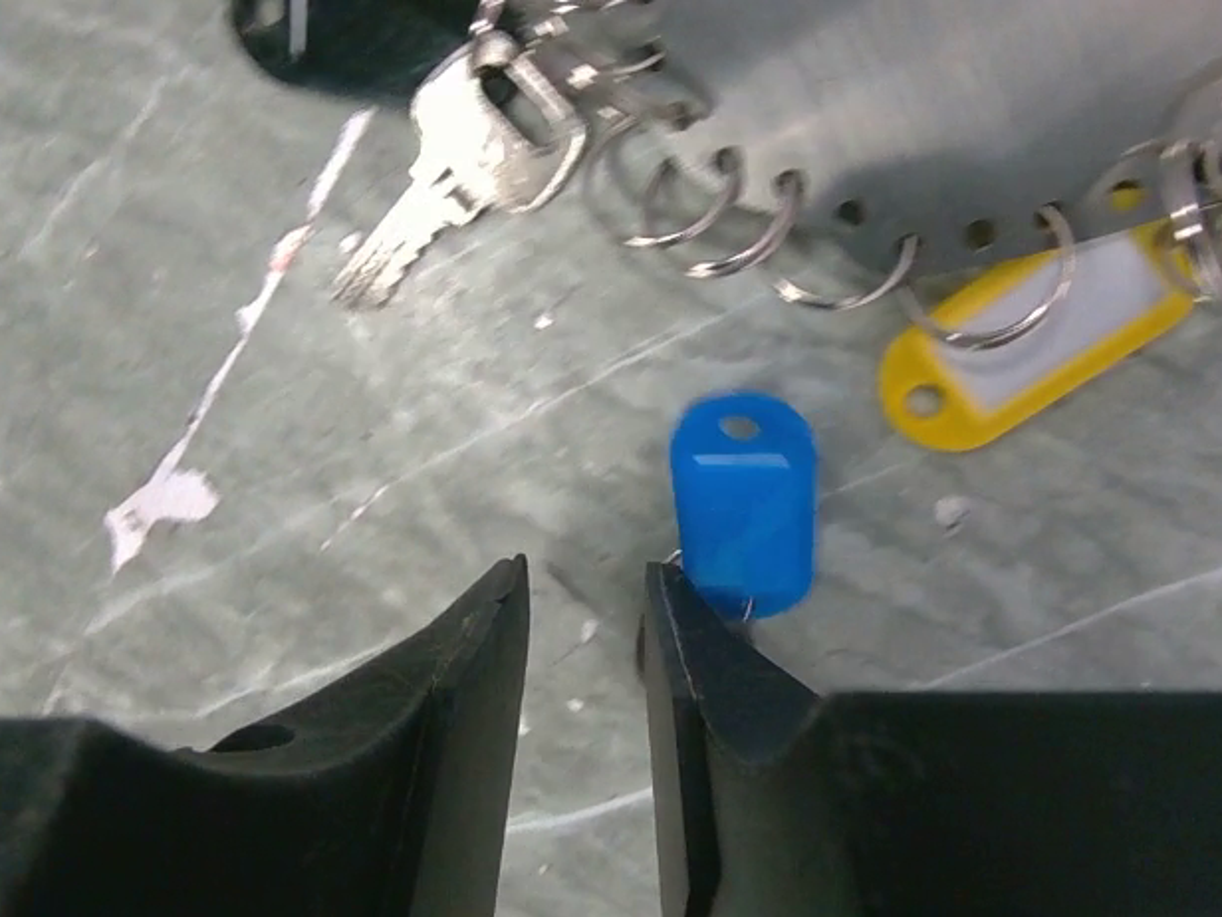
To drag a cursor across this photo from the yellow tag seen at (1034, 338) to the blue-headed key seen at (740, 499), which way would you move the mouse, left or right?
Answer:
left
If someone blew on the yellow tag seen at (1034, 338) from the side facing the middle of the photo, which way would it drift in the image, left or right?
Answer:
right
